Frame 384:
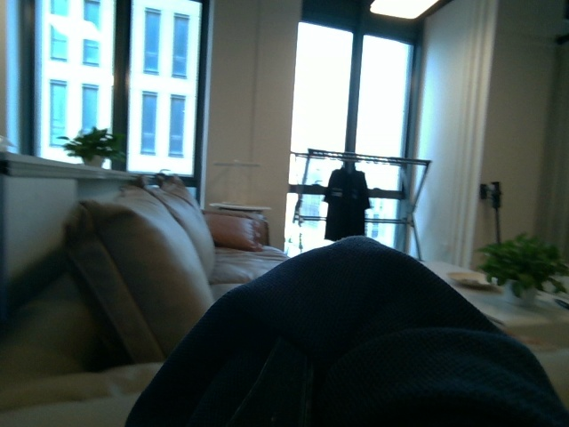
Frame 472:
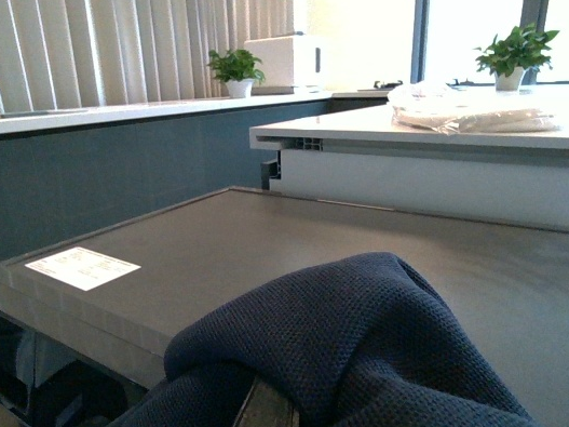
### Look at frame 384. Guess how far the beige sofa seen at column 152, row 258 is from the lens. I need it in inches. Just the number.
22.0

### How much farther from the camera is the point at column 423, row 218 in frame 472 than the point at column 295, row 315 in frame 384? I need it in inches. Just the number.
22.5

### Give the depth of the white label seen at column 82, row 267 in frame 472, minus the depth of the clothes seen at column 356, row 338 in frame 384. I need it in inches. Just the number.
15.7

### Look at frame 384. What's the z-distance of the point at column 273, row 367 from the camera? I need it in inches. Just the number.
2.8

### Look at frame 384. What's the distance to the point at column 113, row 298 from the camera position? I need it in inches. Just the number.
20.3

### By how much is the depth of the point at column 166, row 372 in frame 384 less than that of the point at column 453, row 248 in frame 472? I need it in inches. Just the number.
17.4

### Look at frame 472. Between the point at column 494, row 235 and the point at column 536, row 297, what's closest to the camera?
point at column 536, row 297

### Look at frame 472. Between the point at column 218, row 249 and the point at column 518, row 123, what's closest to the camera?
point at column 218, row 249

